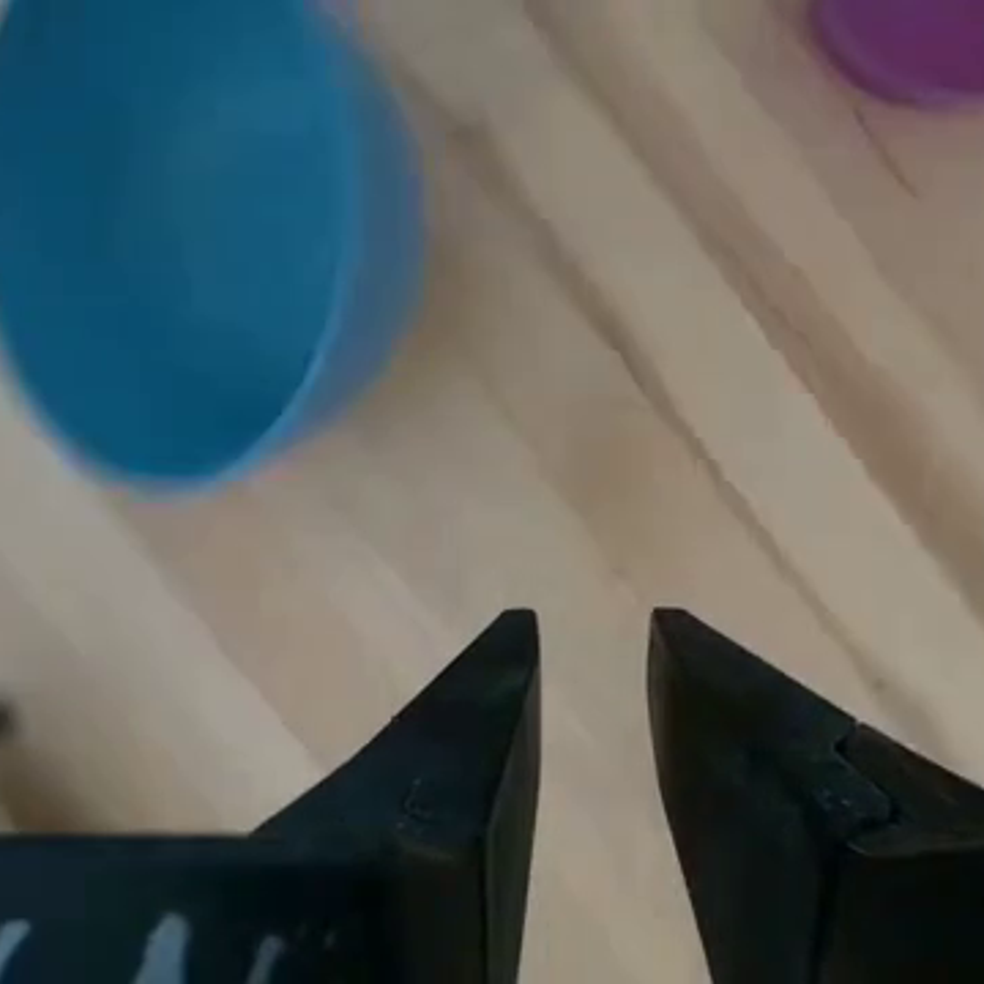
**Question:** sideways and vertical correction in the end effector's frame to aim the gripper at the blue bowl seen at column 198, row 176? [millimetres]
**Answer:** 113 mm left and 57 mm up

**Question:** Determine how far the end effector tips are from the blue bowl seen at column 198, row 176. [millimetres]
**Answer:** approx. 230 mm

